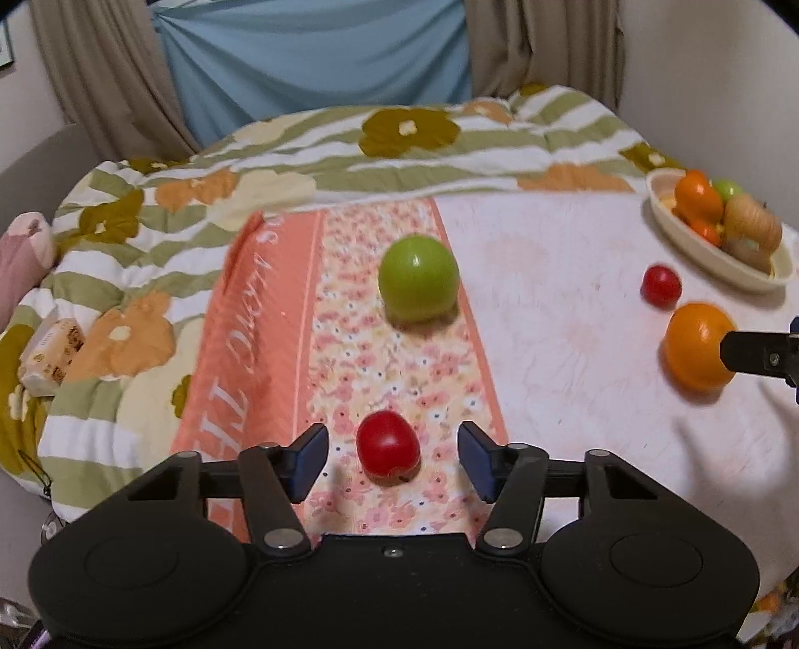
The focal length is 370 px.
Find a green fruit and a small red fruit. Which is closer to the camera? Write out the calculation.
Green fruit: at (417, 275), depth ≈ 21.4 cm
Small red fruit: at (387, 442), depth ≈ 16.9 cm
Depths: 16.9 < 21.4
Closer to the camera: small red fruit
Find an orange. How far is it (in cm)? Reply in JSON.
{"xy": [697, 325], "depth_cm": 16.7}
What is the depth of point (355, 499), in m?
0.17
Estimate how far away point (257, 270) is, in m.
0.28
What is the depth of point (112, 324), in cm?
56.3
